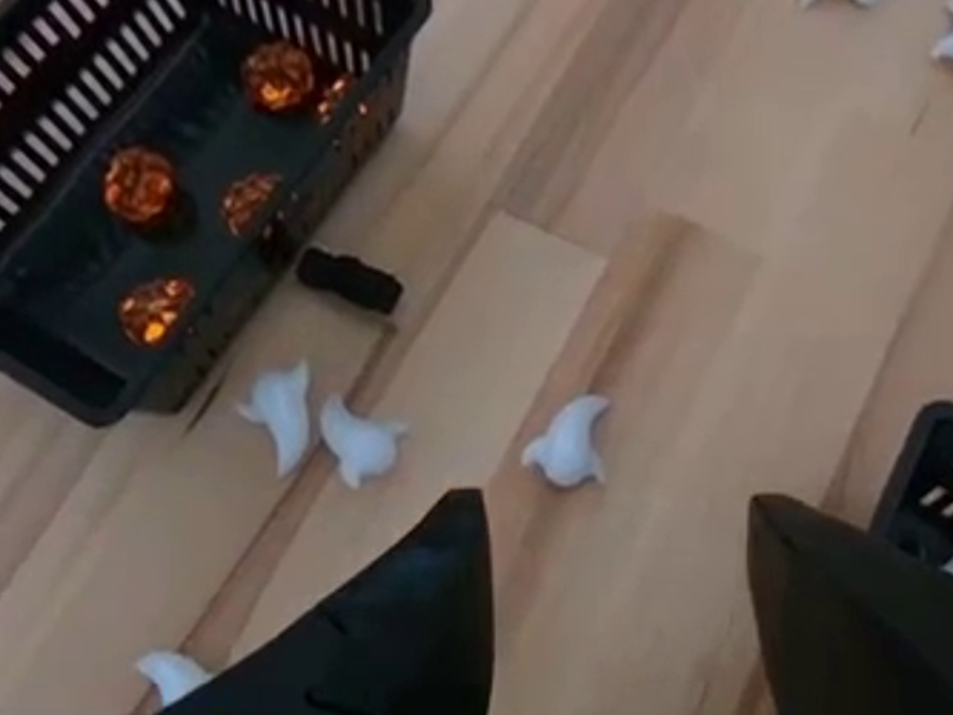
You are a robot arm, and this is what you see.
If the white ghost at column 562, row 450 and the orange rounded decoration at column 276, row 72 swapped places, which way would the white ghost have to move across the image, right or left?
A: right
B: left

B

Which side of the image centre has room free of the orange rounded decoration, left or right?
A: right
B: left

A

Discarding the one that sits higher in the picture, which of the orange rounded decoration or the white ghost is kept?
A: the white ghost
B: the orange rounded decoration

A

